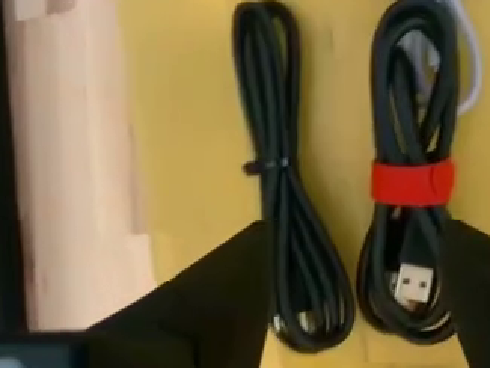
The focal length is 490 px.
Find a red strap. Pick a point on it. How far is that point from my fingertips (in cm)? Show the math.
Where the fingertips would meet: at (362, 243), depth ≈ 11.0 cm
Red strap: at (412, 184), depth ≈ 15.8 cm
Ahead = object depth - fingertip depth = 15.8 - 11.0 = 4.8 cm
Right of the fingertips ≈ 2.1 cm
Down from the fingertips ≈ -1.0 cm
Total distance = sqrt(ahead^2 + right^2 + down^2) = sqrt(4.8^2 + 2.1^2 + (-1.0)^2) = 5.3 cm
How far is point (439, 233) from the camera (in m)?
0.165
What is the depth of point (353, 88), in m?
0.204
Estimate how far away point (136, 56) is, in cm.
23.6
